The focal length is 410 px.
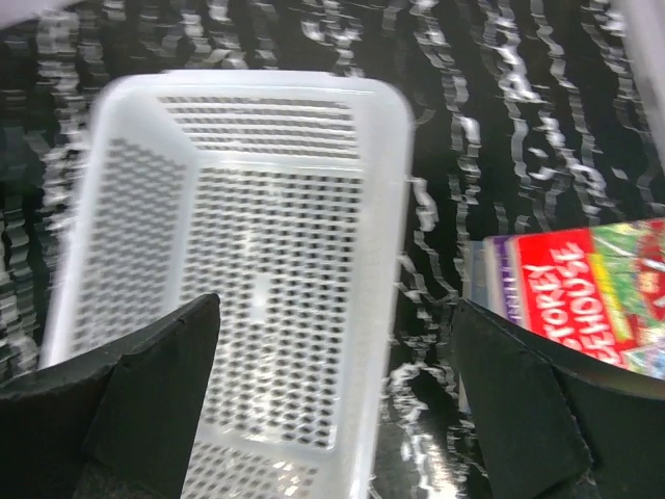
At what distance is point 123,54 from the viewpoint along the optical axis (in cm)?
47.2

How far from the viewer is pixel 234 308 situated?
0.40 m

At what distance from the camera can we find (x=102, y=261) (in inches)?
13.65

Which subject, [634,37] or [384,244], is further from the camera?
[634,37]

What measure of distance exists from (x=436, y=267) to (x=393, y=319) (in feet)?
0.21

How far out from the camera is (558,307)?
28.7 cm

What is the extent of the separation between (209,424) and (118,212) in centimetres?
21.7

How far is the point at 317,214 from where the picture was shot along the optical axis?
1.307ft

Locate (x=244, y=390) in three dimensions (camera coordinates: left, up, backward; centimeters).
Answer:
(8.9, -13.2, -39.2)

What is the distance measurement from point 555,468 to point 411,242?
0.31 meters

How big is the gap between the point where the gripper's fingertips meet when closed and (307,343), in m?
0.25

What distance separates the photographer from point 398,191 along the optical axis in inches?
11.21

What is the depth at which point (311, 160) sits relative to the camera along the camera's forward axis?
1.297 feet

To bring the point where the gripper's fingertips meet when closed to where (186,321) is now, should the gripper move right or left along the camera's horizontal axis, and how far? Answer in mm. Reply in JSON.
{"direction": "left", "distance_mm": 43}

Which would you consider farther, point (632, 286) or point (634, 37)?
point (634, 37)

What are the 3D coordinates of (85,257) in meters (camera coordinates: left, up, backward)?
(0.208, -0.003, -0.334)

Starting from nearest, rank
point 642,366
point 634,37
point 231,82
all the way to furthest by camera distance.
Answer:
point 642,366
point 231,82
point 634,37

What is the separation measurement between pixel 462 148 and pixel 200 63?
0.30 meters

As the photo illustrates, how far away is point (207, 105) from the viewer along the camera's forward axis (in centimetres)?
33.3

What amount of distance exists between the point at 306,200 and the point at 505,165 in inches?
7.51

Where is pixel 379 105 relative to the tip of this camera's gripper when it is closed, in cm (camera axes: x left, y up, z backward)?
(-3.4, 12.9, -15.2)

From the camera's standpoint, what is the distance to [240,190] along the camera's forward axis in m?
0.42

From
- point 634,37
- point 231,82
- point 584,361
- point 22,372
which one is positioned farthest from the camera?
point 22,372

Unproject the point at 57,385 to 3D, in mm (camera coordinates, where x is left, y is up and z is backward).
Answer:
(50, -24, -72)

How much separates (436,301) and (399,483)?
166 millimetres

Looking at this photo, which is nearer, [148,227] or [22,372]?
[148,227]

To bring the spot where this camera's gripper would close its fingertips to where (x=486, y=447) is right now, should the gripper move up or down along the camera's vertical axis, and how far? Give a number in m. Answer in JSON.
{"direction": "down", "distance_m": 0.036}
